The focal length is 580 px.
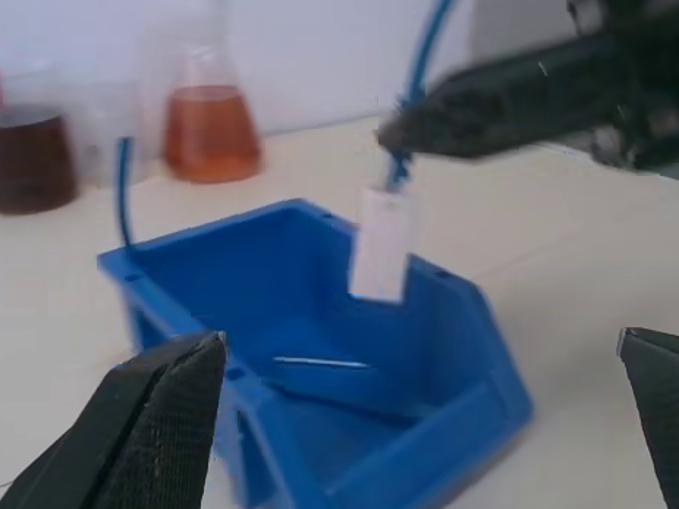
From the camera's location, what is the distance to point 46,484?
6.1 centimetres

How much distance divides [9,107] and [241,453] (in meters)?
0.470

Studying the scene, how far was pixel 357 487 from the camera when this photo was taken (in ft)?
0.656

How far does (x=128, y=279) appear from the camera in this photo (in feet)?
0.863

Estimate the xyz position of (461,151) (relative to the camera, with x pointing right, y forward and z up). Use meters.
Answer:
(0.039, 0.184, 0.033)

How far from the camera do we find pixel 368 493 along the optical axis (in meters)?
0.202

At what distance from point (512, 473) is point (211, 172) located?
0.451 meters

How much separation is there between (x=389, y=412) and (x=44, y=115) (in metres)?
0.433

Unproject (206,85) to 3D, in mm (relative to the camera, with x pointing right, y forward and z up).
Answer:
(-138, 624, 175)

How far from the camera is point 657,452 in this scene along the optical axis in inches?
3.36

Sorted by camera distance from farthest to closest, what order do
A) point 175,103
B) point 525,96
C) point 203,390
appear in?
1. point 175,103
2. point 525,96
3. point 203,390

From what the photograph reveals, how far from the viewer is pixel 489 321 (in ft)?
0.826

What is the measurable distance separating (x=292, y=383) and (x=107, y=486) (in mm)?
251

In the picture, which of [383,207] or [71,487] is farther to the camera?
[383,207]

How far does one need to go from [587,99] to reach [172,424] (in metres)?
0.159

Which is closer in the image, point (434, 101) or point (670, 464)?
point (670, 464)

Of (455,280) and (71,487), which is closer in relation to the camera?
(71,487)

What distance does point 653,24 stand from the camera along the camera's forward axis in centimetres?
17.1

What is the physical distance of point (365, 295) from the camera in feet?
0.714

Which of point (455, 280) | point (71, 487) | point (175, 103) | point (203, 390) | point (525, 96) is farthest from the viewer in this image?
point (175, 103)

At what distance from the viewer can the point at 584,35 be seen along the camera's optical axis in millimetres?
178

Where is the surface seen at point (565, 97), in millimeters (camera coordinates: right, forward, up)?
(70, 177, 48)
